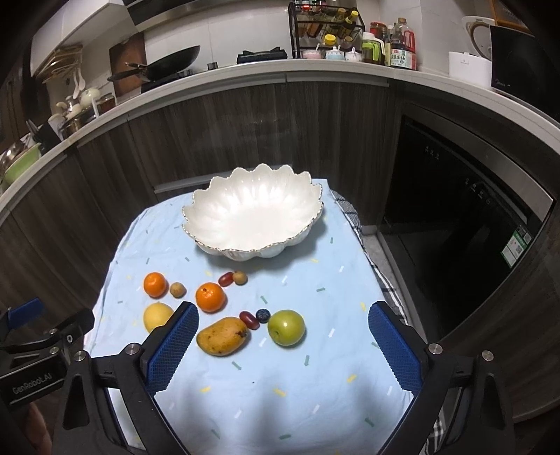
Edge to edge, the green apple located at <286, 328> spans 5 centimeters.
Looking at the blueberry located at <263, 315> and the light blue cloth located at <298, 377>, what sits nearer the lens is the light blue cloth.
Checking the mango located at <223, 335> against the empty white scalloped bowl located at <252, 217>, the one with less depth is the mango.
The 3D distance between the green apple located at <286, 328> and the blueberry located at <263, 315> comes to 6 centimeters.
